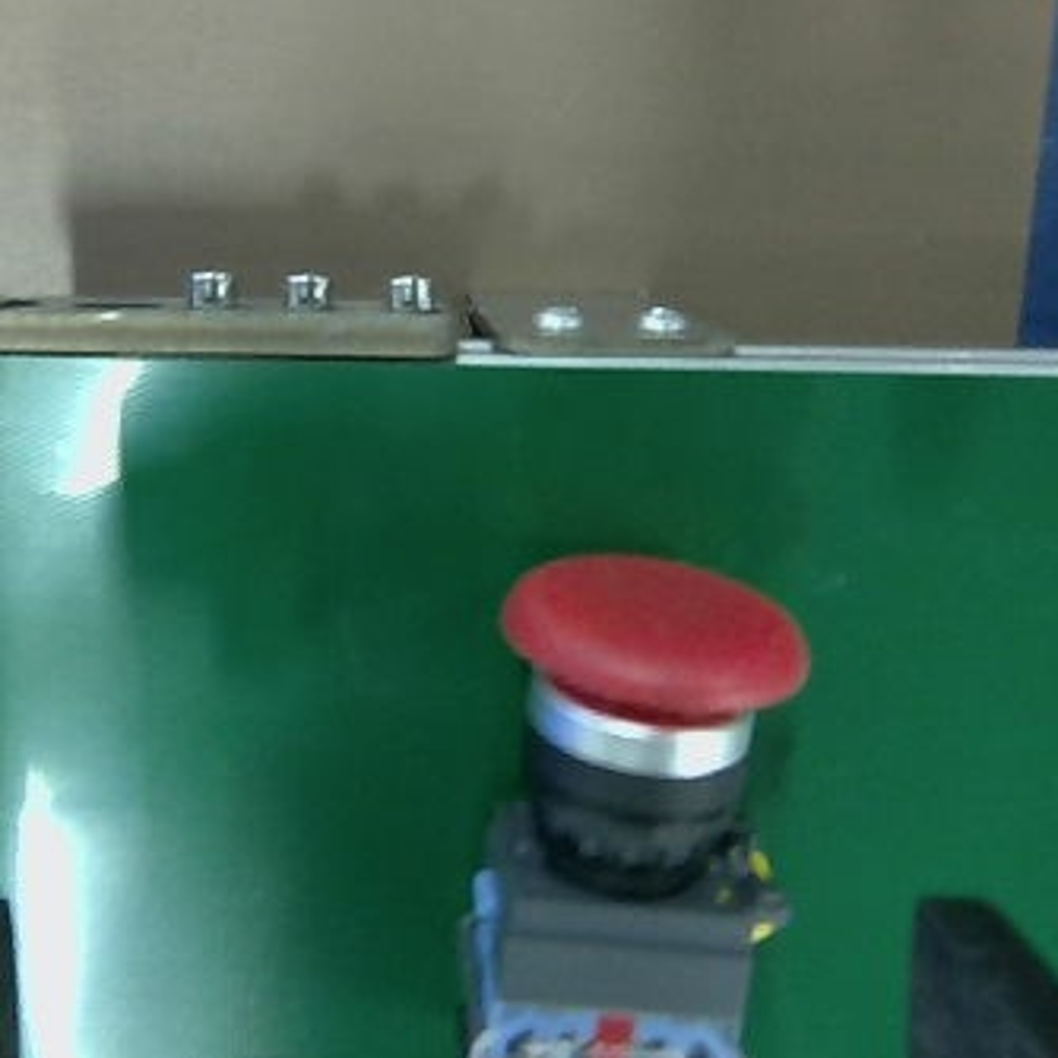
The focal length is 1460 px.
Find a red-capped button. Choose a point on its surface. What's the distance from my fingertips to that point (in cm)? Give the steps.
Where the fingertips would meet: pixel (477, 927), depth ~ 16.0 cm
Red-capped button: pixel (654, 641), depth ~ 21.3 cm
Forward = object depth - fingertip depth = 21.3 - 16.0 = 5.3 cm
Right of the fingertips ~ 3.0 cm
Down from the fingertips ~ -2.2 cm
Distance = sqrt(forward**2 + right**2 + down**2) = sqrt(5.3**2 + 3.0**2 + (-2.2)**2) = 6.5 cm
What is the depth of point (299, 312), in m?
0.226
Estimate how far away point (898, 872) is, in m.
0.236
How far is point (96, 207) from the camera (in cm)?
29.6
